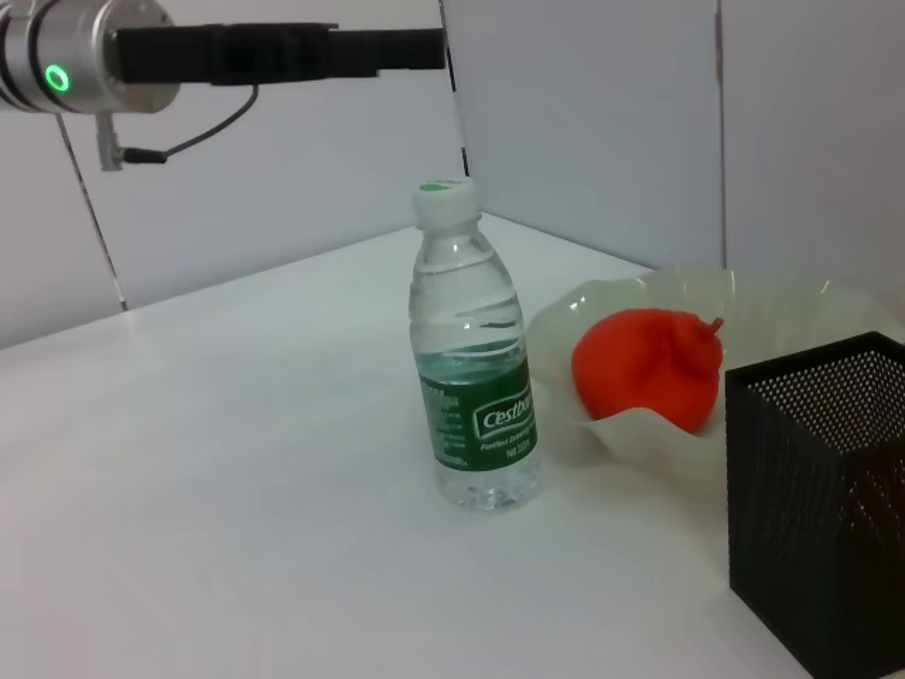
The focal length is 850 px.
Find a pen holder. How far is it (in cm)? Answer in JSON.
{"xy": [789, 481], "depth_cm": 32.4}
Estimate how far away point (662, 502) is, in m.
0.46
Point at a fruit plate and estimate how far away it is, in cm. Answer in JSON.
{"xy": [778, 314], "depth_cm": 56.9}
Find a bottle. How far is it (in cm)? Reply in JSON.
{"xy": [463, 307], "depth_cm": 42.9}
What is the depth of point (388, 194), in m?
0.98
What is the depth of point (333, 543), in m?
0.47
